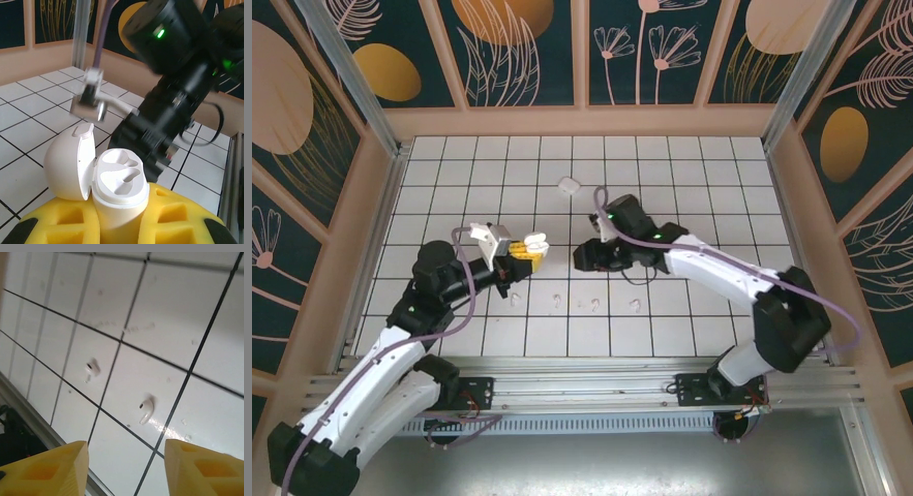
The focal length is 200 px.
**Question:** Is the white charging case near [120, 188] set back farther from the camera than the surface at [124, 18]?
**Answer:** No.

**Question:** Is the surface at [3, 136] set back farther from the camera than the surface at [96, 180]?
**Answer:** Yes.

**Question:** Is the surface at [78, 78] set back farther from the camera than the surface at [113, 233]?
**Answer:** Yes.

**Question:** Is the surface at [214, 41] set back farther from the camera than the surface at [155, 81]?
**Answer:** No.

**Question:** Between the surface at [78, 78] and the white charging case near [120, 188], what's the distance? Give it in centimeters.
**Answer:** Approx. 78.7 cm.

